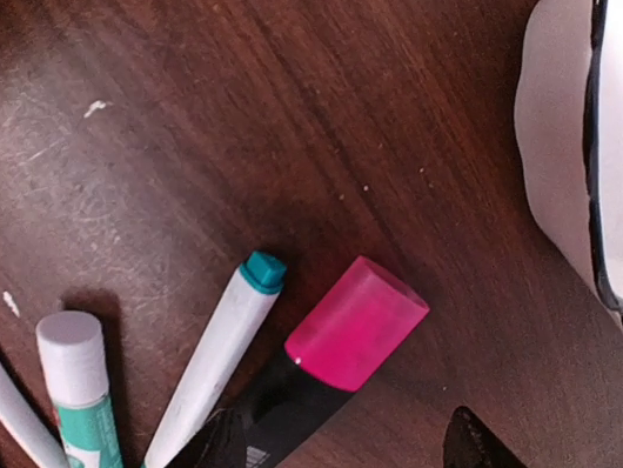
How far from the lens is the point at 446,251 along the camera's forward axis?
4.54 inches

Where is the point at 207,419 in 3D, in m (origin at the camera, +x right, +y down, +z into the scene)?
(-0.033, 0.058, 0.114)

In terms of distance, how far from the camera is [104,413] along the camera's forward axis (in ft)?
0.335

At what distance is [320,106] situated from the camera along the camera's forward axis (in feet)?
0.323

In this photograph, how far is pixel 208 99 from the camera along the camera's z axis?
9.4 centimetres

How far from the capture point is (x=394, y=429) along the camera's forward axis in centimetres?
13.5

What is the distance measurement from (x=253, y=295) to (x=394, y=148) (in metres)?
0.053

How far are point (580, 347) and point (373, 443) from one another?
96mm

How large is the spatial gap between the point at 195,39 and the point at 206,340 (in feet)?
0.261

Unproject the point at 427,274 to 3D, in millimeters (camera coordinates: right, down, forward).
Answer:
(35, 12, 117)

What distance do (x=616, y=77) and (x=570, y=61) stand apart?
5.8 centimetres

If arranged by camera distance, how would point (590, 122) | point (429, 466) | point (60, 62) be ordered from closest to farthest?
point (590, 122) → point (60, 62) → point (429, 466)

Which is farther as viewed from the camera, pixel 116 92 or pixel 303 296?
pixel 303 296

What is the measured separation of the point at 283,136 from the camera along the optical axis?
0.326 feet

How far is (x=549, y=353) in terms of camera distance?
13.6 cm

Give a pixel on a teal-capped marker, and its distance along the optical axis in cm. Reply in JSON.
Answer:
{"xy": [220, 349], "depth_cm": 10.4}

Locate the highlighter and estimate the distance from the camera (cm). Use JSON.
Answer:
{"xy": [355, 325], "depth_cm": 10.1}

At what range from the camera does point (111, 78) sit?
0.291 feet

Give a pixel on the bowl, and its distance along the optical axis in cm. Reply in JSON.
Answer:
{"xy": [567, 136], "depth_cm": 7.1}

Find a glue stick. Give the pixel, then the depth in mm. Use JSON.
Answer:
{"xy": [79, 389], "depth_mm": 94}

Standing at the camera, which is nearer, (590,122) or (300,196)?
(590,122)
